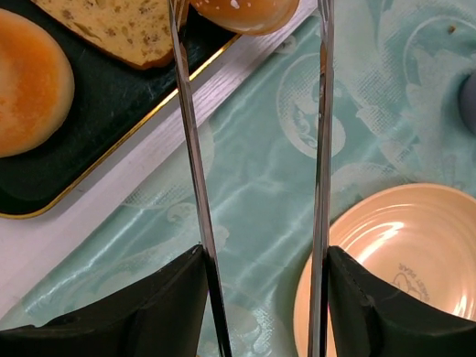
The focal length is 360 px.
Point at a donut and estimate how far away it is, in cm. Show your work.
Position in the image: (29, 89)
Opposite edges: (28, 20), (28, 149)
Size in pixels = 149 − 20 = 129 px
Actual size ≈ 7.4 cm
Depth = focal length × actual size ÷ size in pixels = 360 × 7.4 ÷ 129 = 20.7 cm
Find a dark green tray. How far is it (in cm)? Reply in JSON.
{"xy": [116, 94], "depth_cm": 24.5}
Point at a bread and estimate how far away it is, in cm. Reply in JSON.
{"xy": [124, 21], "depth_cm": 21.9}
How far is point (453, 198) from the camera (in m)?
0.28
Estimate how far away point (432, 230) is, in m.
0.30
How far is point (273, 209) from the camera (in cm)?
27.5
